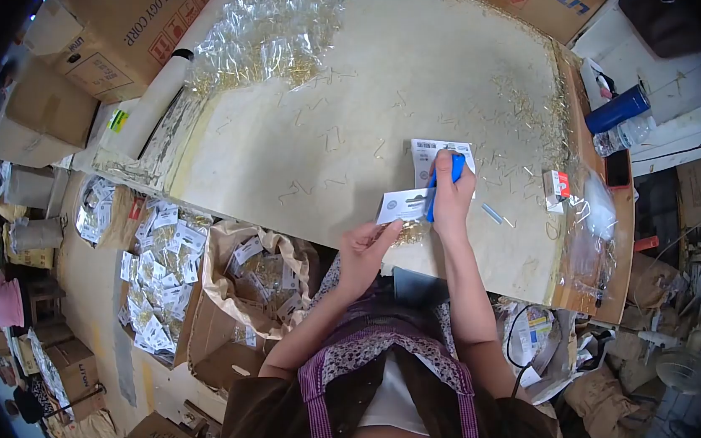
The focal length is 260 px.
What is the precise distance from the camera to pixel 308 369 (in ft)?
0.938

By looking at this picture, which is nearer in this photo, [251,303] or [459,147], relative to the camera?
[459,147]

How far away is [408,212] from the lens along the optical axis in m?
0.327

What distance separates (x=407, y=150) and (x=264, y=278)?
1.871 feet

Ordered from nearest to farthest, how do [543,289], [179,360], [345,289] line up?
[345,289]
[543,289]
[179,360]

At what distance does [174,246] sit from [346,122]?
0.614m

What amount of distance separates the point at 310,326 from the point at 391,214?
0.645ft

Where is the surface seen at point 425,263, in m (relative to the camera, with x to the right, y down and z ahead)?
(0.120, 0.071, 0.395)

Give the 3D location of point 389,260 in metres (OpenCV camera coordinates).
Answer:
(0.063, 0.066, 0.404)

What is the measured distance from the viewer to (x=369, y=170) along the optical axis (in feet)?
1.370

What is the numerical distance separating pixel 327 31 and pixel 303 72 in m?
0.107

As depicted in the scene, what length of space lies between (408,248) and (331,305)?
0.483ft

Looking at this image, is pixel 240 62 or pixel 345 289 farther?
pixel 240 62

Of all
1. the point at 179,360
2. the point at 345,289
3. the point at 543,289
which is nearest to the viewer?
the point at 345,289

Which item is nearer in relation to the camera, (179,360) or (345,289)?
(345,289)

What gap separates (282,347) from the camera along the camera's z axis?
348 millimetres

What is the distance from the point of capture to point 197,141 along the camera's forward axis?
434 mm

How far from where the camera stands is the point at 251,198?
1.361 ft

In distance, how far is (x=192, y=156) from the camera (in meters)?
0.429

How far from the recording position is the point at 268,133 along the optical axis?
427 mm

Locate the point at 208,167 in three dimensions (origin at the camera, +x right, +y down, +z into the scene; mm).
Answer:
(-267, -100, 424)

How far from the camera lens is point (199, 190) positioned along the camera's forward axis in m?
0.420

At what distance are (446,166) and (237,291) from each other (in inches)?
29.34
